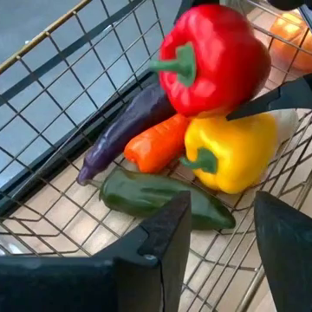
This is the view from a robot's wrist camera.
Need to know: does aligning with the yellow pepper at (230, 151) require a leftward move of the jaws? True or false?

false

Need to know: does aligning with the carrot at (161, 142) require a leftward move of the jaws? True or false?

true

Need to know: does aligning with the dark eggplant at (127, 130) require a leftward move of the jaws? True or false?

true

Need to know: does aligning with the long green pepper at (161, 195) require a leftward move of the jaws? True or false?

true

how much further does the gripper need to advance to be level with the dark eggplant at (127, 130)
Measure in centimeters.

18.3 cm

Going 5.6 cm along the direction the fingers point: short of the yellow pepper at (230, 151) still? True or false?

true

